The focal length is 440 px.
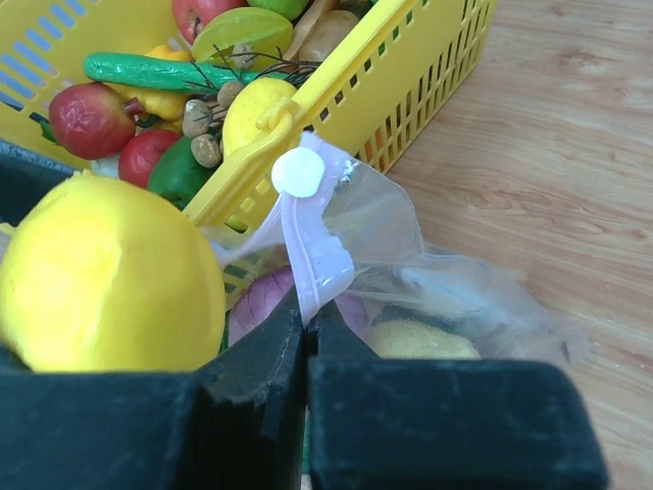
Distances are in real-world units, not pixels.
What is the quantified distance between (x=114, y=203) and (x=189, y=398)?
4.46 inches

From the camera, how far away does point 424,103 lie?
0.427 m

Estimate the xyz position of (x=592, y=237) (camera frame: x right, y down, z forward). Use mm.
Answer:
(252, -7, 411)

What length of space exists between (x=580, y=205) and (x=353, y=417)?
466 mm

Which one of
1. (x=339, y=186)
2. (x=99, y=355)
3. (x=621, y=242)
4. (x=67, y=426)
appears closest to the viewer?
(x=67, y=426)

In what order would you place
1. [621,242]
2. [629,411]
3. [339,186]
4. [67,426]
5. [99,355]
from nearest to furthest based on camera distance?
1. [67,426]
2. [99,355]
3. [339,186]
4. [629,411]
5. [621,242]

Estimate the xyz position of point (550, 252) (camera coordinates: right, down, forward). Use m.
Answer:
(0.215, 0.007, 0.417)

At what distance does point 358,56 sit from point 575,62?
34.5 cm

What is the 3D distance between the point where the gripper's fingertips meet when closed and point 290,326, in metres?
0.043

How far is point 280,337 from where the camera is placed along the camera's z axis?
0.099 metres

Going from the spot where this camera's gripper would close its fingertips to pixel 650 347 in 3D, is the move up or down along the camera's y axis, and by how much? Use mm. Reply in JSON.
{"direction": "down", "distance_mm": 71}

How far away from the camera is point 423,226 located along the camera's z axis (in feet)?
1.499

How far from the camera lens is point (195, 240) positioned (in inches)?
5.92

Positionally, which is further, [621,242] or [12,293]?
[621,242]

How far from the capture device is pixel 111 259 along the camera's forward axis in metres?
0.124

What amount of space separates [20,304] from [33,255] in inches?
0.56

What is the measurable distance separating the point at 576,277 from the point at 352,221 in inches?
13.22

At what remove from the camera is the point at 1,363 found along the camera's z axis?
123 mm

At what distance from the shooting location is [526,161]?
452 mm

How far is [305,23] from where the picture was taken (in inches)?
17.28

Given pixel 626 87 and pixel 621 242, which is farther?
pixel 626 87

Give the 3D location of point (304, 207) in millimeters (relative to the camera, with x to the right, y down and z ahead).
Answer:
(-7, -11, 134)

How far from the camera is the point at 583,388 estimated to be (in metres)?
0.374

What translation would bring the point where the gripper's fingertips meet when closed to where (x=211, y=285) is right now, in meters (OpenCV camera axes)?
(-0.034, -0.003, 0.001)

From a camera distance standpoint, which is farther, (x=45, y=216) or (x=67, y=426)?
(x=45, y=216)

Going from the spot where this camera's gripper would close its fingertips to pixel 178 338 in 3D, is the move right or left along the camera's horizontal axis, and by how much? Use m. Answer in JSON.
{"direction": "left", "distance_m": 0.042}

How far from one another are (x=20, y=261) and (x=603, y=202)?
46.4 centimetres
